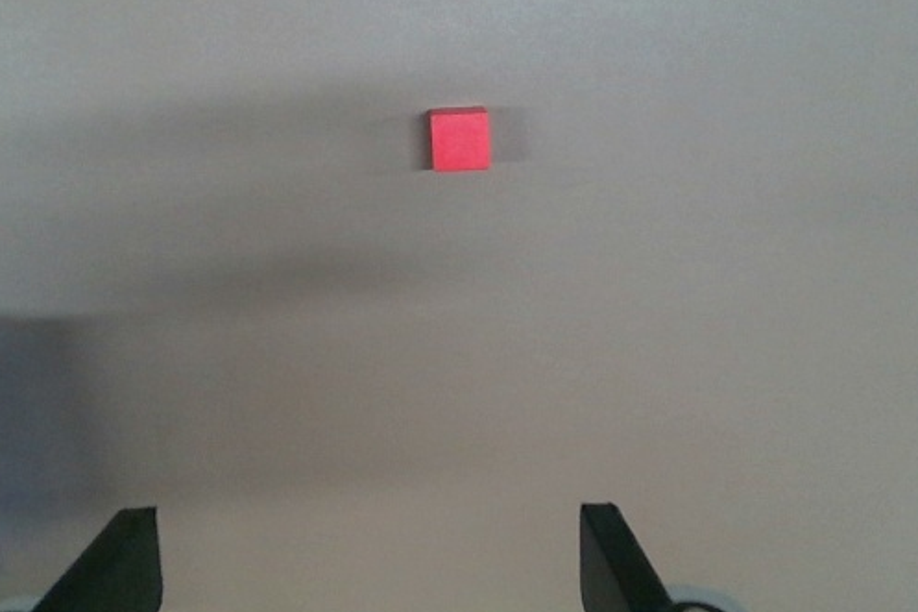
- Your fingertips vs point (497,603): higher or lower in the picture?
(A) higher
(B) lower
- (A) higher
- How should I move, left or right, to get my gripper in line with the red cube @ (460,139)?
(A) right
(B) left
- (A) right
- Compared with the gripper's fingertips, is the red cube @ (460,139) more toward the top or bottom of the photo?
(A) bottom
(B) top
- (B) top
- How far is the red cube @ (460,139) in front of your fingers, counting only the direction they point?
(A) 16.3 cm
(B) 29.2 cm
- (B) 29.2 cm
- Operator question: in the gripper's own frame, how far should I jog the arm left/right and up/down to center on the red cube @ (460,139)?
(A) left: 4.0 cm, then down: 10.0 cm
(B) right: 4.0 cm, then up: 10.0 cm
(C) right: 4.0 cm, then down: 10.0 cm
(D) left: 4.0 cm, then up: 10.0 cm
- (B) right: 4.0 cm, then up: 10.0 cm
